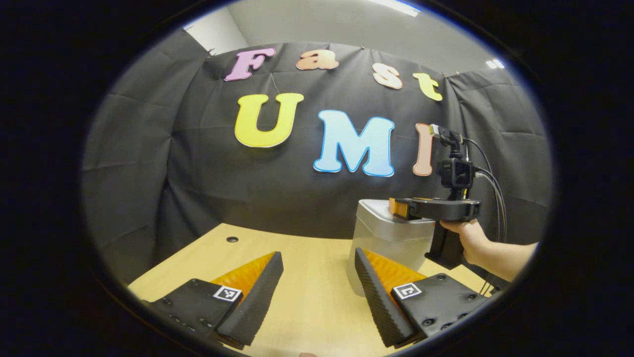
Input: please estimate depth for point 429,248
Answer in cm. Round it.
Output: Point 429,248 is at a depth of 32 centimeters.
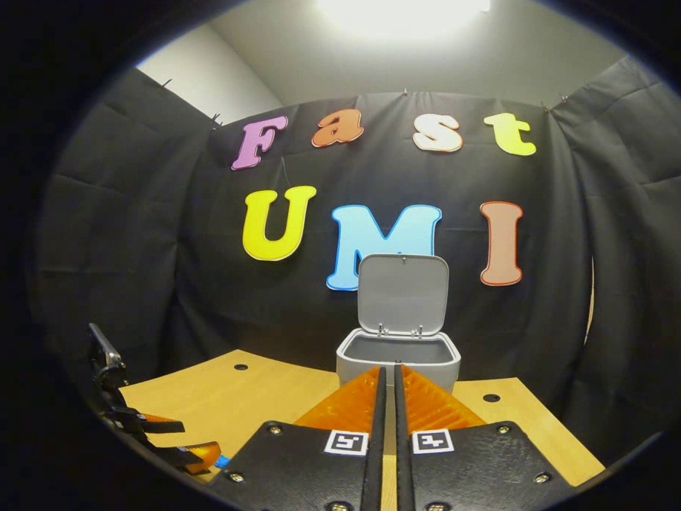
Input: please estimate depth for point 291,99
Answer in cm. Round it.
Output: Point 291,99 is at a depth of 114 centimeters.
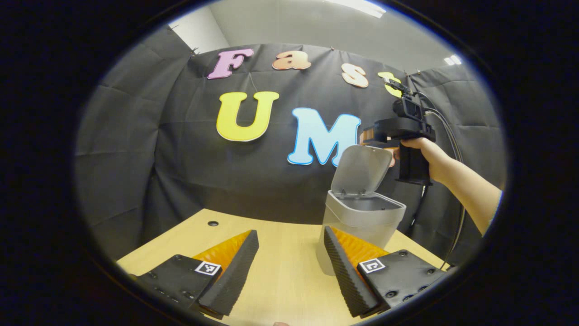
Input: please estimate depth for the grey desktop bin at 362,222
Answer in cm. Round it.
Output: The grey desktop bin at 362,222 is at a depth of 30 centimeters.
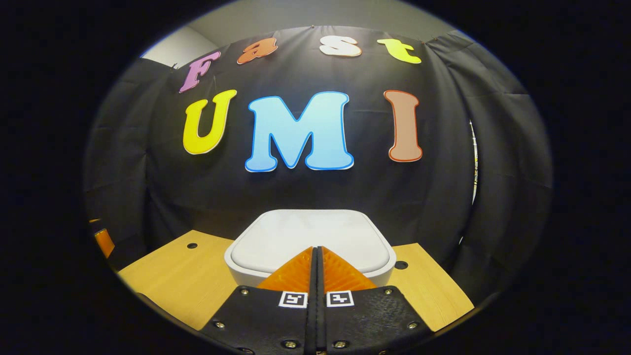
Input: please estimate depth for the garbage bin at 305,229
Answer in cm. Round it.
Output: The garbage bin at 305,229 is at a depth of 24 centimeters.
